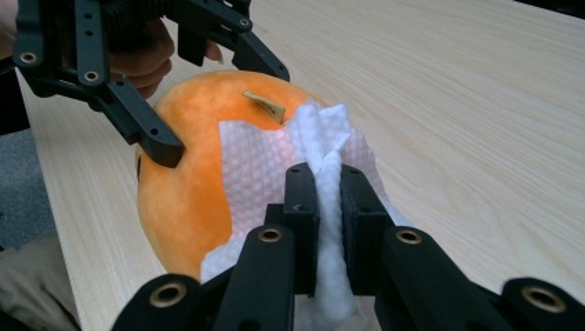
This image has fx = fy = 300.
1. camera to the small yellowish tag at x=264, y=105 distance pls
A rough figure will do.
Around 12 centimeters.
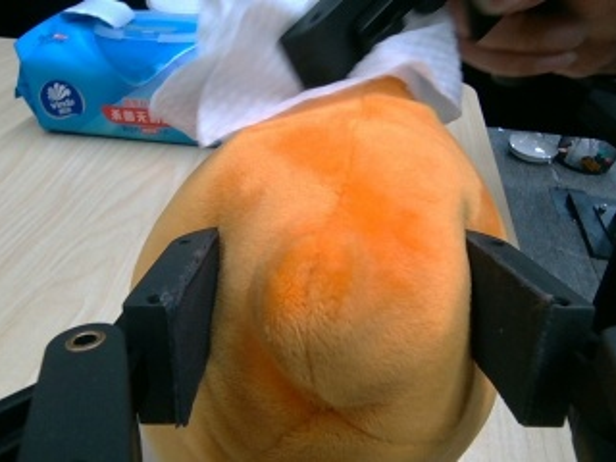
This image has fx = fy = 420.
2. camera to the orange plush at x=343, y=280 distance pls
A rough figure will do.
Around 8 centimeters.
